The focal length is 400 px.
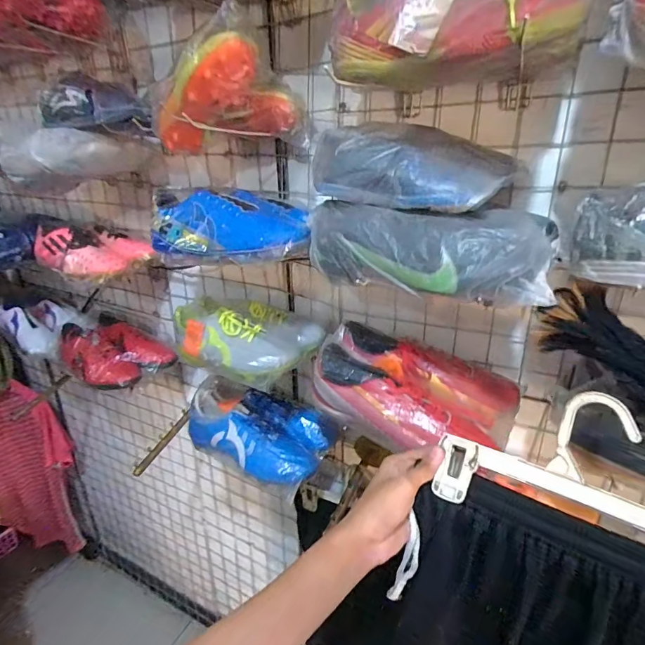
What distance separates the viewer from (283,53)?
59.1 centimetres

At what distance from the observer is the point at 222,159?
72.2 centimetres

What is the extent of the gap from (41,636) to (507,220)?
2.04 meters

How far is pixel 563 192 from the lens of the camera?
0.50 m

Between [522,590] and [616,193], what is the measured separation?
0.39m

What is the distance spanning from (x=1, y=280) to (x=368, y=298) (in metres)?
1.09

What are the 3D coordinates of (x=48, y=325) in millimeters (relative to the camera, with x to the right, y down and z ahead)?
(-678, 8, 989)

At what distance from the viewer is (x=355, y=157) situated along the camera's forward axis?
18.40 inches

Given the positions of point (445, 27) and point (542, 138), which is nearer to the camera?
point (445, 27)

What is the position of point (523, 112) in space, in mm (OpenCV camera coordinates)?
(248, -259, 492)

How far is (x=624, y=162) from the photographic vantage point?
46.8 cm

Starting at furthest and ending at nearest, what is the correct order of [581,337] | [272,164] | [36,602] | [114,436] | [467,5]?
1. [36,602]
2. [114,436]
3. [272,164]
4. [581,337]
5. [467,5]

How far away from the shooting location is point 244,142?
68.1 cm

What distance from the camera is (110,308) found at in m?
1.04

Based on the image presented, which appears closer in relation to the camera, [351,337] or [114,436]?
[351,337]

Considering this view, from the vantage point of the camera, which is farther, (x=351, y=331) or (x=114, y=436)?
(x=114, y=436)

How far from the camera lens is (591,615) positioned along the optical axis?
350 mm

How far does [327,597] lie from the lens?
1.164ft

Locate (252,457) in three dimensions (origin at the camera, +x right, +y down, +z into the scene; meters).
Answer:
(-0.118, 0.229, 0.676)

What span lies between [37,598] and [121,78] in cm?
180.9

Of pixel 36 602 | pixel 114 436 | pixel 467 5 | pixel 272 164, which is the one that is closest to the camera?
pixel 467 5

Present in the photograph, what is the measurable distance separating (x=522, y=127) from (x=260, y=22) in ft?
1.33

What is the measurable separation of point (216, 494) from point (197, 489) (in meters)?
0.08
